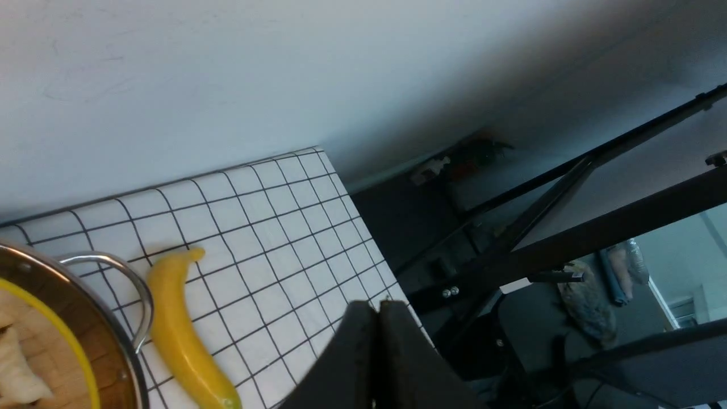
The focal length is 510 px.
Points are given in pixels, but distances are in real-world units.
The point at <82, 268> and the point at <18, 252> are 9.9 centimeters apart.
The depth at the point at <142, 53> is 28.4 centimeters.
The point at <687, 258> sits 192.2 centimeters from the camera.
